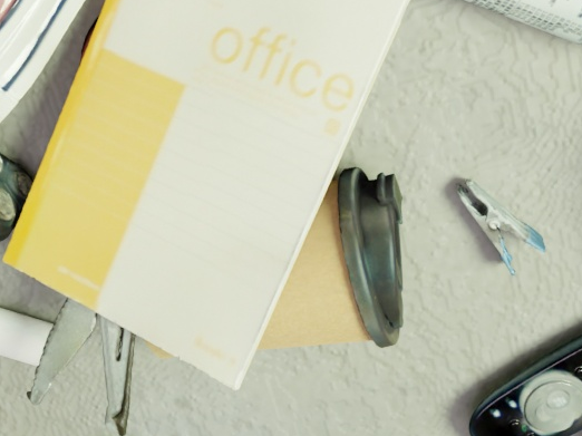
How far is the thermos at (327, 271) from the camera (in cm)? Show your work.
Edges: (347, 167), (346, 343)
Physical span parallel to the image plane ~ 9.1 cm
Apparent span = sqrt((347 - 346)**2 + (343 - 167)**2) = 176 px
Focal length ~ 1020 px
Depth = focal length * physical span / apparent span = 1020 * 9.1 / 176 = 52.7 cm
